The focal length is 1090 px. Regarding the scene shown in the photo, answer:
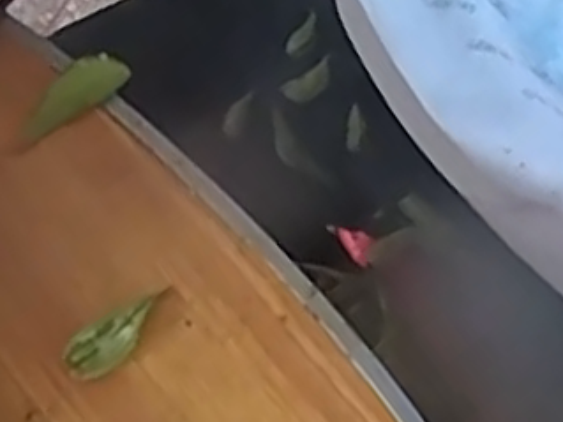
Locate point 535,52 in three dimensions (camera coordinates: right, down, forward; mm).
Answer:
(70, -44, 296)

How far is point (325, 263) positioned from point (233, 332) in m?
0.376

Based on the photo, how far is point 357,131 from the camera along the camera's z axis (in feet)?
1.829

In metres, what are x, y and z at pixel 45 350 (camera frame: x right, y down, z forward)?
(-0.067, 0.039, 0.315)

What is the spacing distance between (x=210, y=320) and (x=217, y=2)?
12.82 inches

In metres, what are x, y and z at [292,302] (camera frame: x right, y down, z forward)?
(0.003, 0.026, 0.314)

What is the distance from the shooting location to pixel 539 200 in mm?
375

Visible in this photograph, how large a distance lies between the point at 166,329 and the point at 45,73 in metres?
0.090

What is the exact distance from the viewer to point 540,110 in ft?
1.092

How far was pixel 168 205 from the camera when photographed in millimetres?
328

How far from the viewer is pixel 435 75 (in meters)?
0.334

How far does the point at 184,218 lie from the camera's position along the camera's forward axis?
1.070 ft

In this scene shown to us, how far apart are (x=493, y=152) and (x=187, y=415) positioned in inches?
5.31

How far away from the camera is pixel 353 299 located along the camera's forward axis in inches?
26.36

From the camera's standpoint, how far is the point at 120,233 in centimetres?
32.6

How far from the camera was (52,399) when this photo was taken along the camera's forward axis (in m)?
0.311
